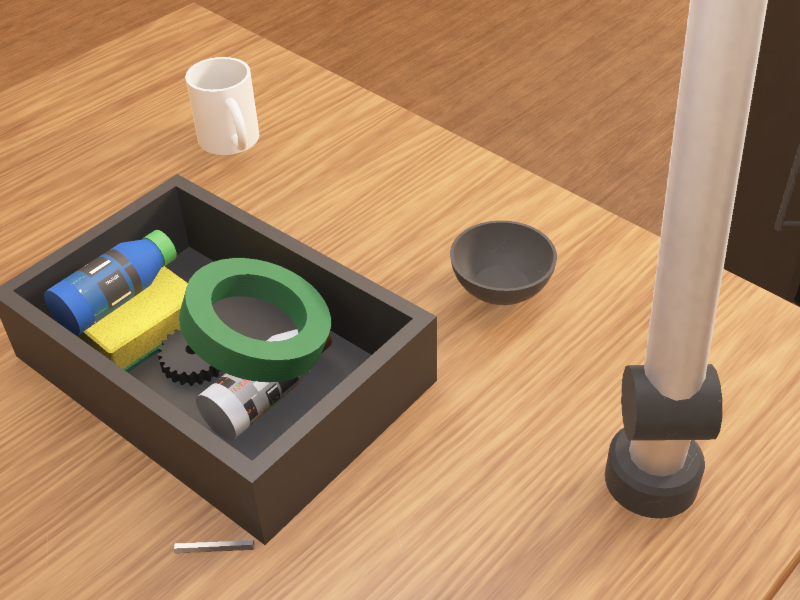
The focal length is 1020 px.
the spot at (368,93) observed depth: 1155 mm
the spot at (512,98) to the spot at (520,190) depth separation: 1400 mm
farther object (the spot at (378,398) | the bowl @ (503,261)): the bowl @ (503,261)
